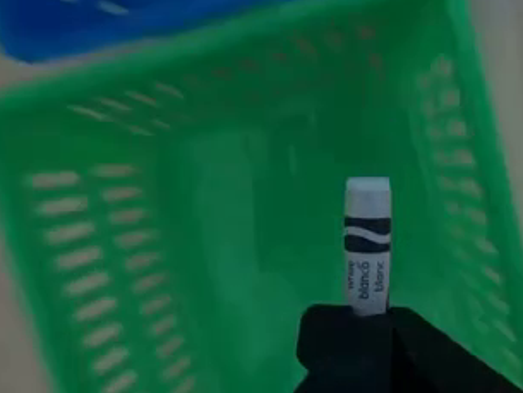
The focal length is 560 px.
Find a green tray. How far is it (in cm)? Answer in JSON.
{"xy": [168, 158], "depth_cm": 17.5}
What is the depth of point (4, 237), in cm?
12.4
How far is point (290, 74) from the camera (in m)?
0.147
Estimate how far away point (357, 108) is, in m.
0.168
